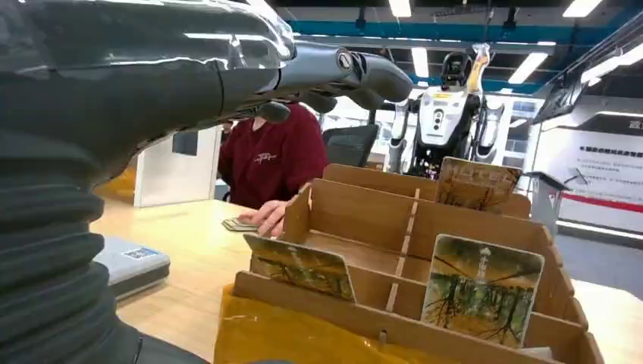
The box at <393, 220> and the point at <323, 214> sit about 6.5 cm from each other.
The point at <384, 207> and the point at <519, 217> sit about 10.8 cm from each other.
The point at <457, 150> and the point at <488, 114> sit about 21.7 cm from each other.
